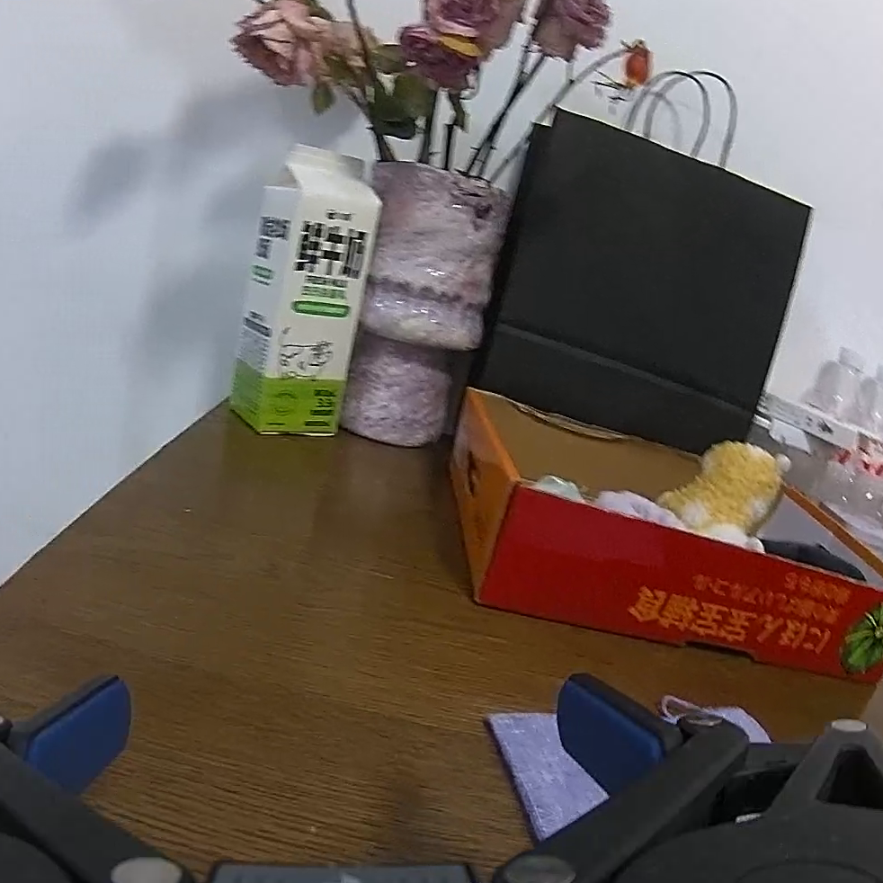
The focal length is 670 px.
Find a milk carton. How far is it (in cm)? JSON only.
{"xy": [320, 209], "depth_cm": 46.3}
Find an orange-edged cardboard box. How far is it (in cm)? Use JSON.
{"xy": [550, 557], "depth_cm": 33.0}
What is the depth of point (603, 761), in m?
0.114
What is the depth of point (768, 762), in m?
0.083
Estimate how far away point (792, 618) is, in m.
0.334
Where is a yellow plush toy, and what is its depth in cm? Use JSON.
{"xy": [730, 501], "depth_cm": 38.4}
